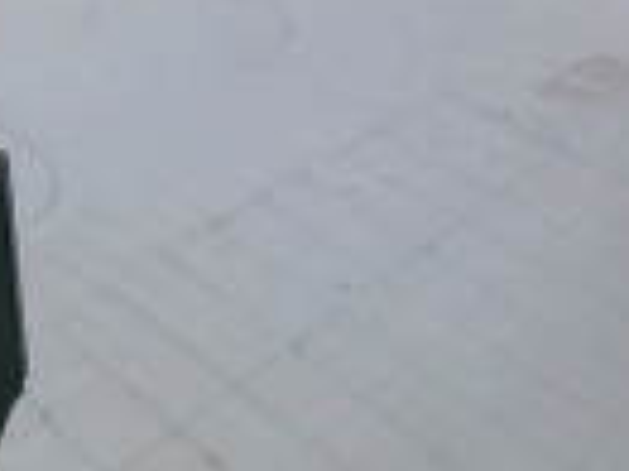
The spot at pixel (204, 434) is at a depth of 243 millimeters.
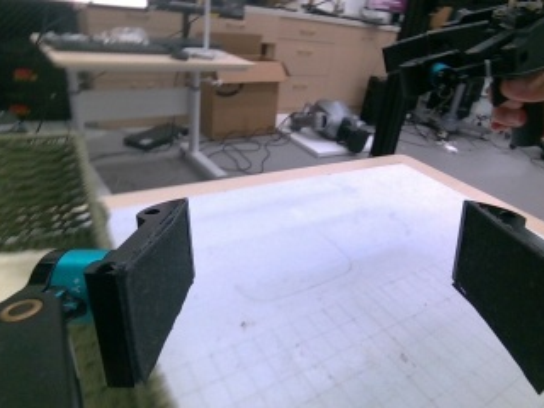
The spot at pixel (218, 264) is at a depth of 411 millimeters.
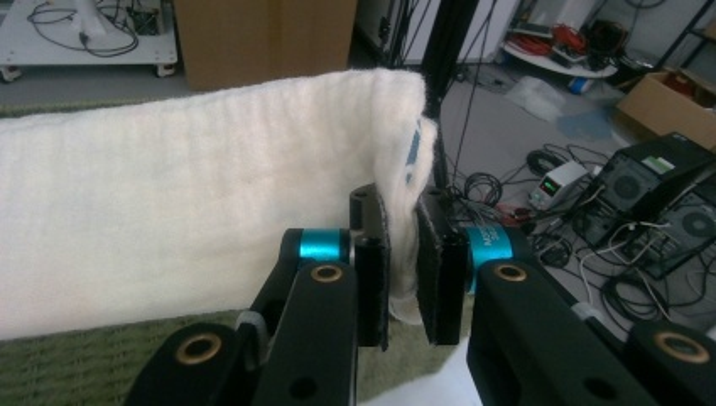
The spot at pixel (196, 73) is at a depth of 1589 millimeters.
